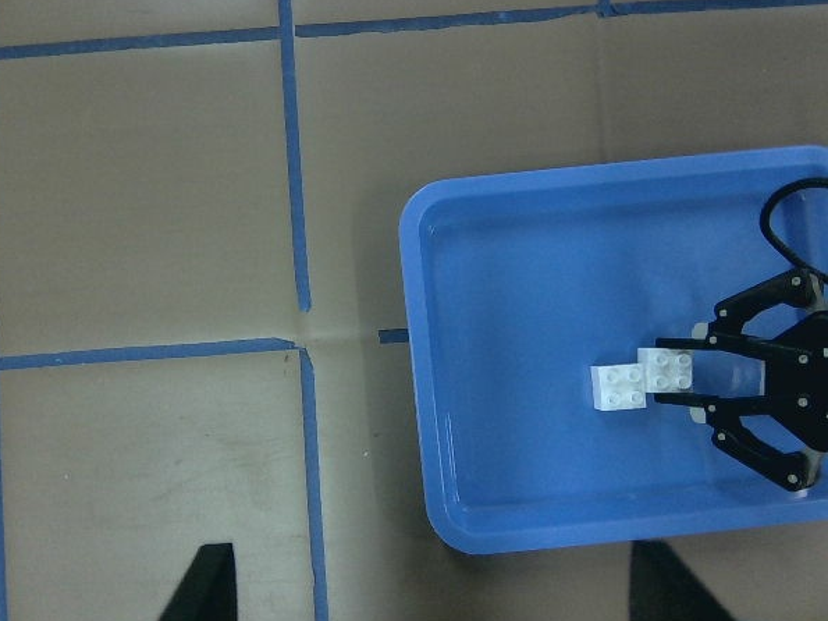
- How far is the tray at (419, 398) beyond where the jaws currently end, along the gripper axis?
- 29.5 cm.
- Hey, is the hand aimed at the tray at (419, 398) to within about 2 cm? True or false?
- False.
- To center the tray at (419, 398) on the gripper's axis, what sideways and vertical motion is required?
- Right by 1.1 cm / down by 3.2 cm.
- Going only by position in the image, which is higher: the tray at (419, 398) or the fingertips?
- The tray at (419, 398).
